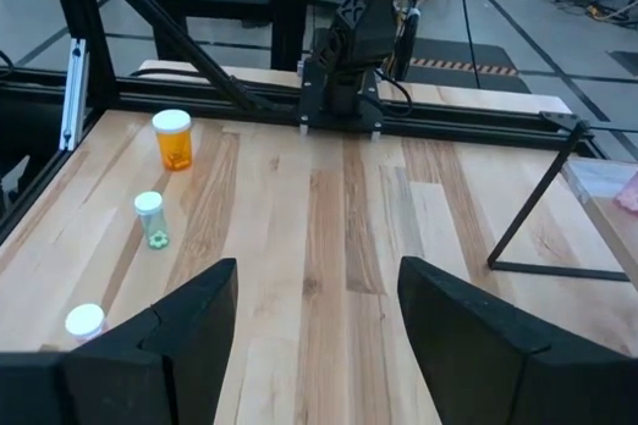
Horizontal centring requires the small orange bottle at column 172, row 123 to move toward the right.
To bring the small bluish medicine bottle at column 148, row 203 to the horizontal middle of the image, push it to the right.
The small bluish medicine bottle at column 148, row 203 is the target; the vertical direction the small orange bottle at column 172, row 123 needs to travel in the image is down.
